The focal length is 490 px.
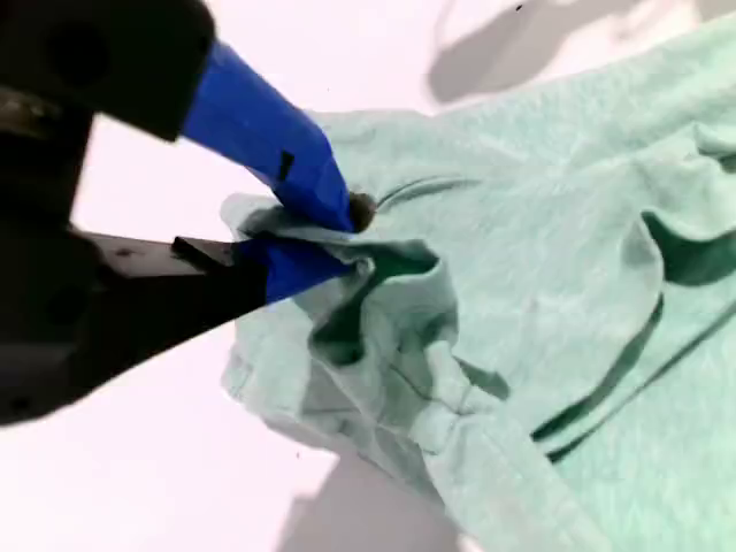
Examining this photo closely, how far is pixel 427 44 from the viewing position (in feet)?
0.514
